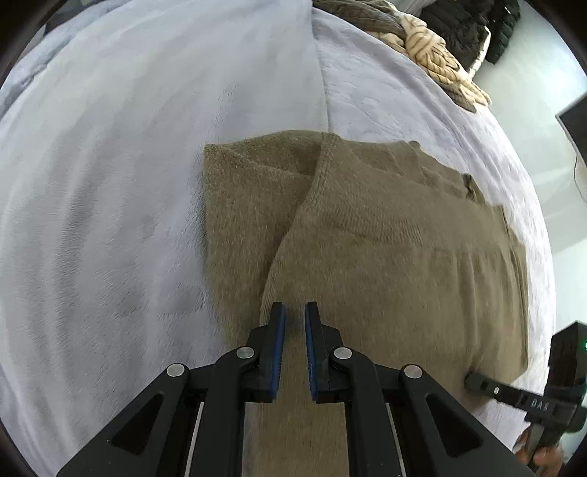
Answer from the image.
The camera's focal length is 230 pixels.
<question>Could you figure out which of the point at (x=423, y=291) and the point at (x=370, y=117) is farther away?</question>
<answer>The point at (x=370, y=117)</answer>
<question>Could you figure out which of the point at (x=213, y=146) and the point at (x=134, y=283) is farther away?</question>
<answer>The point at (x=213, y=146)</answer>
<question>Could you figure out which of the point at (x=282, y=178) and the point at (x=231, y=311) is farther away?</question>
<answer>The point at (x=282, y=178)</answer>
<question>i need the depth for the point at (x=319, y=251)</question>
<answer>Approx. 0.162 m</answer>
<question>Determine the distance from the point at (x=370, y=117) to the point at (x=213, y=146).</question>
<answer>Approx. 0.209 m</answer>
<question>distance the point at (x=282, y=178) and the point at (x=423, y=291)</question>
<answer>Approx. 0.153 m</answer>
